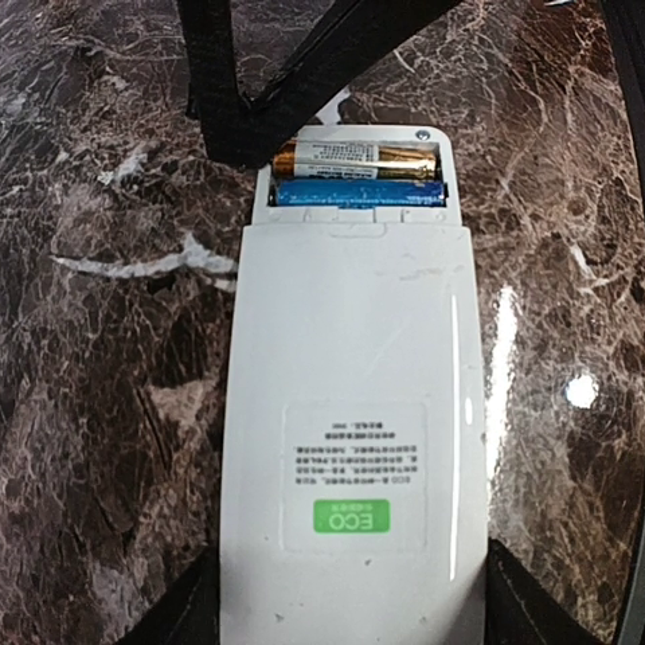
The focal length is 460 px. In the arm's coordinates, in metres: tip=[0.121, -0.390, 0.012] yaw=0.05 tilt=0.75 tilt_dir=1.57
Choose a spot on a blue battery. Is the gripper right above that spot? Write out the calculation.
Blue battery: pixel (346, 194)
Where the gripper would land: (352, 568)
Gap right in the picture ≈ 0.000 m
Gap up in the picture ≈ 0.087 m
Picture right, in the arm's axes = (cos(yaw), sin(yaw)) = (cos(0.05), sin(0.05)) = (0.999, 0.050)
Picture up, in the arm's axes = (-sin(yaw), cos(yaw)) = (-0.050, 0.999)
Move = gap right × picture right + gap up × picture up = 0.000 × (0.999, 0.050) + 0.087 × (-0.050, 0.999) = (-0.004, 0.087) m
Target = tip + move = (0.121, -0.390) + (-0.004, 0.087) = (0.117, -0.303) m
Distance to move = √((-0.004)² + 0.087²) = 0.087 m
Lined up (within 0.02 m)? 0.087 ≥ 0.02, so no
